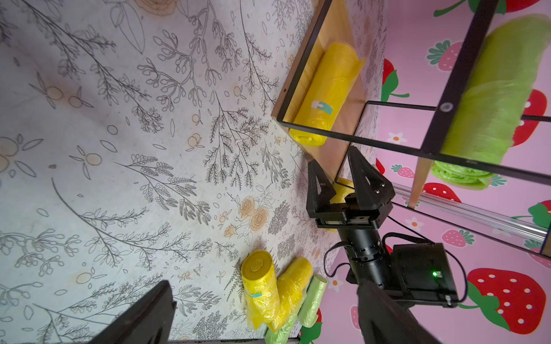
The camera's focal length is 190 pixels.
Prompt: how far is the hand from the yellow plastic roll at x=257, y=267 at the finger tips
In centimetres, please. Just the number.
Response: 20.3

Prompt: How far vertically does the teal sticker at x=324, y=106 sit from the gripper's forward line, in the gripper's own frame? In centimetres, please. Just the number. Use signs: + is up.
Response: 5.3

Prompt: How far forward along the gripper's axis does the teal sticker at x=324, y=106 sit relative to the gripper's fingertips? In centimetres, please. Just the number.
Response: 20.1

Prompt: What side-to-side motion aligns the claw with the teal sticker at x=324, y=106? In centimetres, please. Just the number. Use signs: + is left.
Response: -7.3

